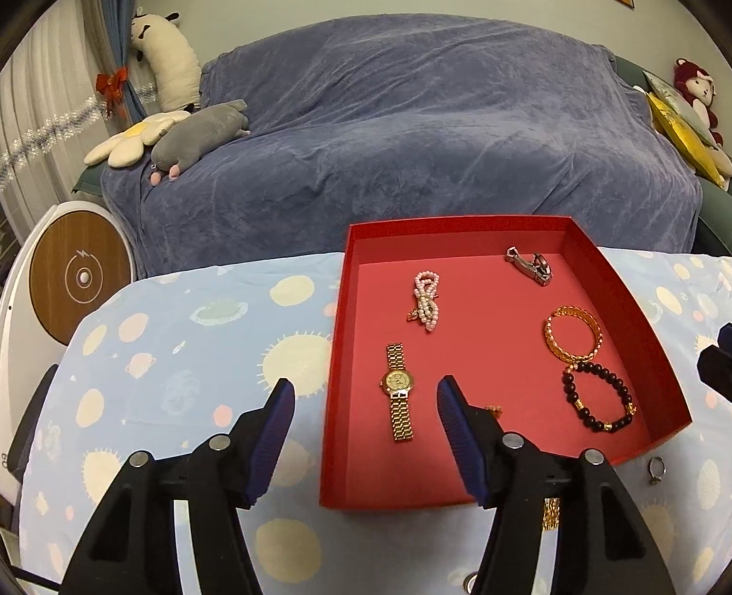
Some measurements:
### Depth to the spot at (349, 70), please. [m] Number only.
0.863

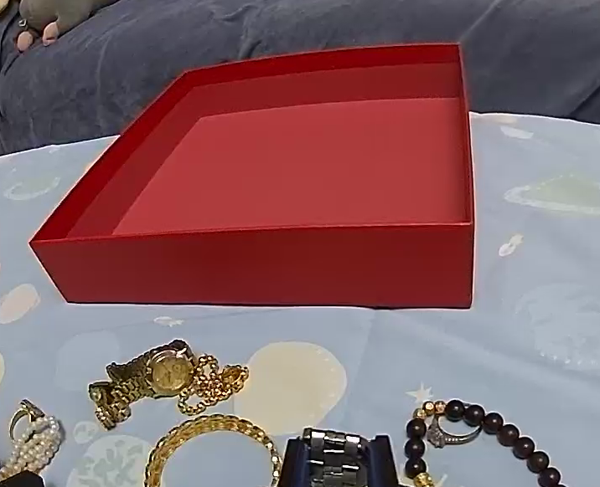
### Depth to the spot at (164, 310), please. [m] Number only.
0.275

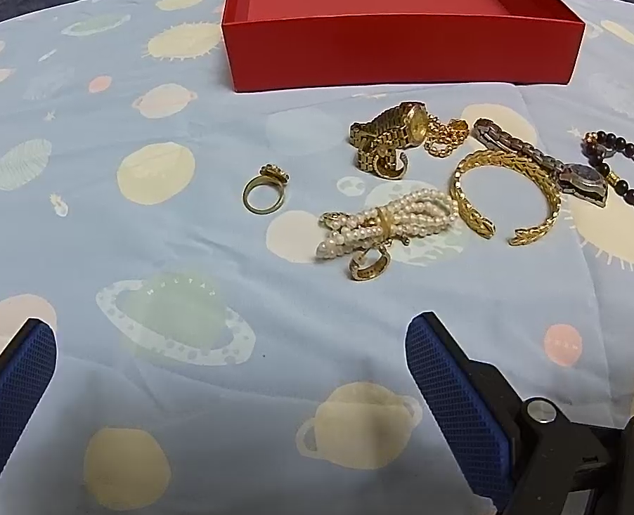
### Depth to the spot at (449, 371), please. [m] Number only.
0.097

